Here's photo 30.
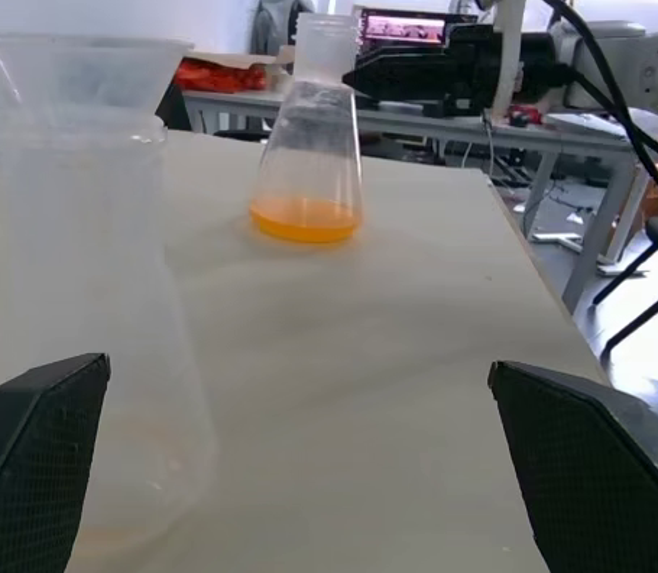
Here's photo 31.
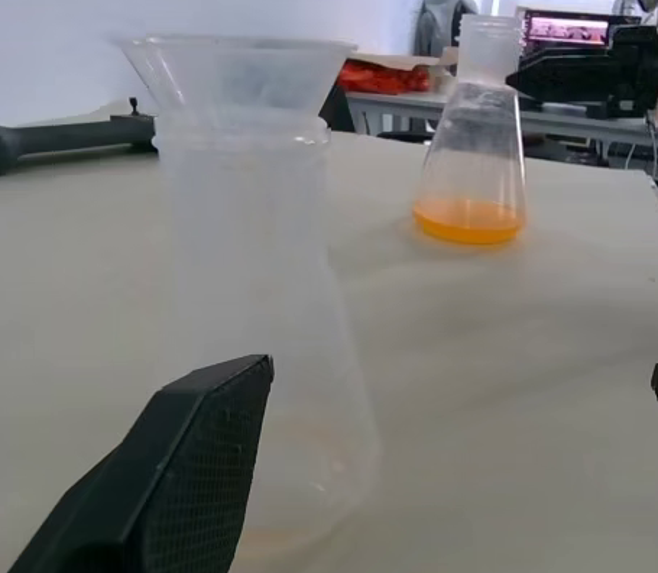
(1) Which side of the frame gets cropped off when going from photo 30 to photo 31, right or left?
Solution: Right.
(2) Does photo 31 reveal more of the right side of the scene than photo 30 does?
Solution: No.
